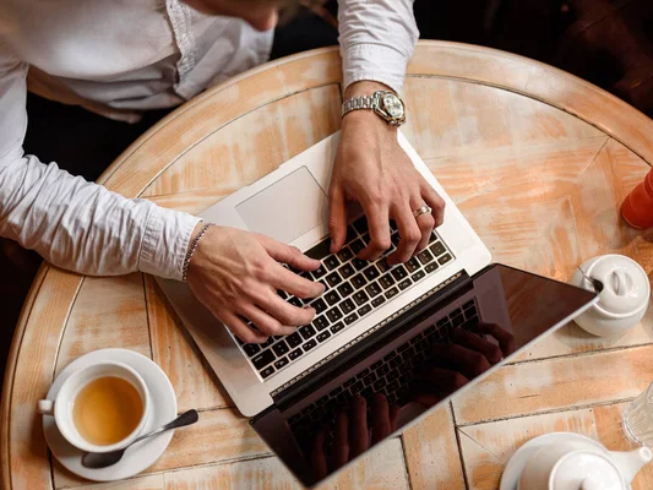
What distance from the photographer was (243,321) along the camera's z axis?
3.01 feet

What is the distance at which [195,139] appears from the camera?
1035 mm

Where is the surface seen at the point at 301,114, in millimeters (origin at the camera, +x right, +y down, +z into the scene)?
(-40, -211, 1061)

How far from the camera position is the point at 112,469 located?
2.86 ft

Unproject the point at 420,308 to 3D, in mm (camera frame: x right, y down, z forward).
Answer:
(135, 91, 941)

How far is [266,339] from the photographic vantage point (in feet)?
2.98

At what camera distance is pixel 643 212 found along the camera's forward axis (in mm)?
999

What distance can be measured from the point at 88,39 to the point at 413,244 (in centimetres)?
51

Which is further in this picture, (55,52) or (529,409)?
(529,409)

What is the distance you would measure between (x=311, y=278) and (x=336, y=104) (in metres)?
0.31

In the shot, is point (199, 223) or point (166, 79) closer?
point (199, 223)

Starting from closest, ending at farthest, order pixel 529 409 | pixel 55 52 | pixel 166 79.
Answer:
pixel 55 52, pixel 529 409, pixel 166 79

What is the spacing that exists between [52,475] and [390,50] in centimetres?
80

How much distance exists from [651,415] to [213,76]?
91cm

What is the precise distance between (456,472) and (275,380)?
0.29 metres

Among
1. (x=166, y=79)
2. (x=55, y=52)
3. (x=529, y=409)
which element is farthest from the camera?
(x=166, y=79)

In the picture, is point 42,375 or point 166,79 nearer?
point 42,375

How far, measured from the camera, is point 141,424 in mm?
845

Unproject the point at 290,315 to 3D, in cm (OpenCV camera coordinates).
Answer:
(-5, 10, 89)

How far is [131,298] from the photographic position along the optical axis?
0.97m

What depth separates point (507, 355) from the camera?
2.67 ft

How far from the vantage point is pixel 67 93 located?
1.13m

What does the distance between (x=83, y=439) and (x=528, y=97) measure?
85cm
